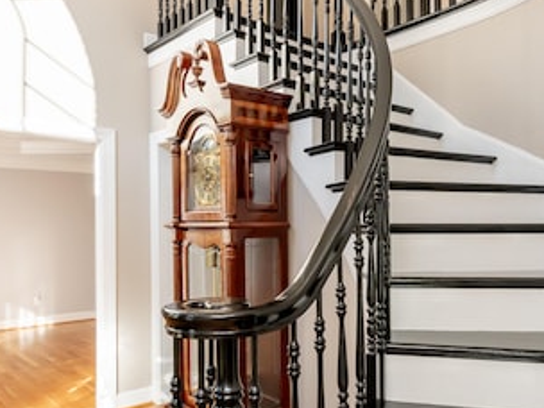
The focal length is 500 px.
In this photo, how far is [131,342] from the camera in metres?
3.64

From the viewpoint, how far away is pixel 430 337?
4.96 feet

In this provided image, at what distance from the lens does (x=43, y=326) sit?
670cm

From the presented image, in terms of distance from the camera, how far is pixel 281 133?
246cm

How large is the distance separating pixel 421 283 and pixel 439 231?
0.34 m

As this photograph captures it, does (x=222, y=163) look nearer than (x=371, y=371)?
No

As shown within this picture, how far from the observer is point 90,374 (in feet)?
14.3

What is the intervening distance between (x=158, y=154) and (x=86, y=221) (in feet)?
12.7

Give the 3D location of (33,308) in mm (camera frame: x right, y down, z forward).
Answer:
(-3072, 1392, 6749)

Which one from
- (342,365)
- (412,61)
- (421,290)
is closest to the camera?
(342,365)

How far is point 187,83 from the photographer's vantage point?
2.69 metres

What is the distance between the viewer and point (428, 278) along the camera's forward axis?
1.62m

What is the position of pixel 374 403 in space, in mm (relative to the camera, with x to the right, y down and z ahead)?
(310, 594, 1411)

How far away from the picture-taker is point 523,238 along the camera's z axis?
74.3 inches

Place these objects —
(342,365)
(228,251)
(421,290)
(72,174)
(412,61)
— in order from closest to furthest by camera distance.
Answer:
(342,365) → (421,290) → (228,251) → (412,61) → (72,174)

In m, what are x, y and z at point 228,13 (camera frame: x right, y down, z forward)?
(-0.23, -1.08, 2.94)

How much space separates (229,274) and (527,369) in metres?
1.40

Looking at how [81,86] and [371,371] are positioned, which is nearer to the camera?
[371,371]

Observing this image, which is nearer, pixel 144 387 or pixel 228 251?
pixel 228 251

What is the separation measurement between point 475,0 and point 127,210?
2650 mm

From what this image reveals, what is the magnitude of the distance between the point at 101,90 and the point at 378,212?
8.87 ft

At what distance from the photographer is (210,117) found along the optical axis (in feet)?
8.19

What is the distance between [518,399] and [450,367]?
0.66 ft
